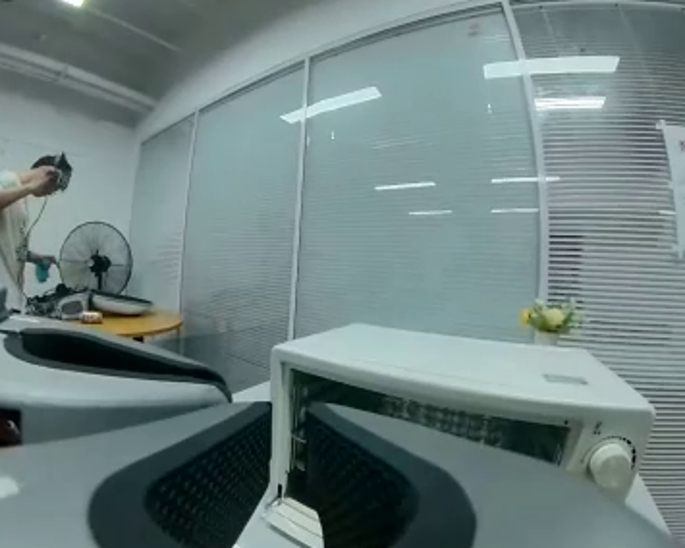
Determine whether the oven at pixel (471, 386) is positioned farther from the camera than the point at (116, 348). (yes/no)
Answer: yes
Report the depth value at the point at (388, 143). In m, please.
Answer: 1.255 m
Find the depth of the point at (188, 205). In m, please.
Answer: 1.961 m
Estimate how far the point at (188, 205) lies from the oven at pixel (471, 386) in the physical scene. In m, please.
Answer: 2.211 m
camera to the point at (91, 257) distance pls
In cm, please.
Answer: 201.8 cm
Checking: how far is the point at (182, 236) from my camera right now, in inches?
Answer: 78.0 in
